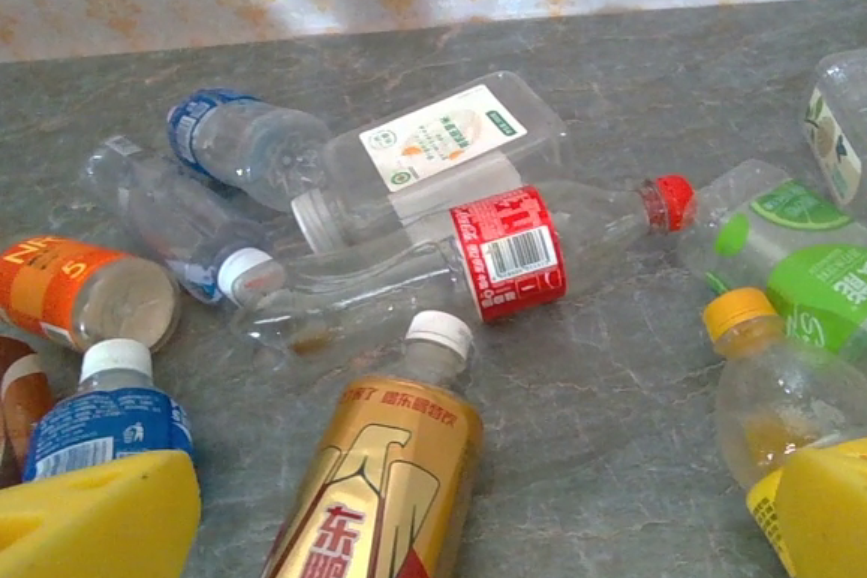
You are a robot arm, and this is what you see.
- A horizontal scan of the image sees the gold-labelled bottle @ [367, 542] before the yellow-labelled bottle @ [786, 397]. At which edge, left or right, does the scan finish?
- right
- One person says the yellow-labelled bottle @ [786, 397] is left of the gold-labelled bottle @ [367, 542] in the camera view; another says right. Which word did the mistaken person use: left or right?
- left
- If objects in the photo were listed from top to bottom, which of the yellow-labelled bottle @ [786, 397] or the gold-labelled bottle @ [367, 542] would come later?
- the gold-labelled bottle
